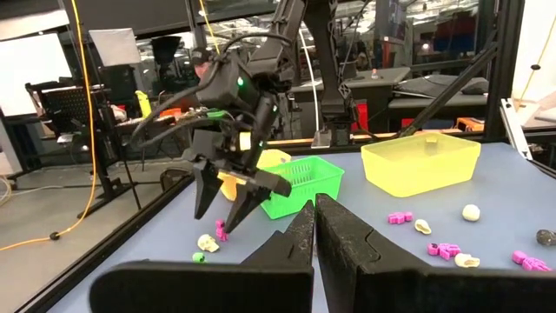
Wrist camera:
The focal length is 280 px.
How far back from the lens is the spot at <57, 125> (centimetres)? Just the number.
225.6
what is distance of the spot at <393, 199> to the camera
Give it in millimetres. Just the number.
486
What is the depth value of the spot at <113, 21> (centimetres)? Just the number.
330.4
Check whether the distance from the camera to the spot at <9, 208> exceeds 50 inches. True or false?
True
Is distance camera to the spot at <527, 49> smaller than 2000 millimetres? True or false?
True
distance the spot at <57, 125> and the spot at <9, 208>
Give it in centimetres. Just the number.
146.2
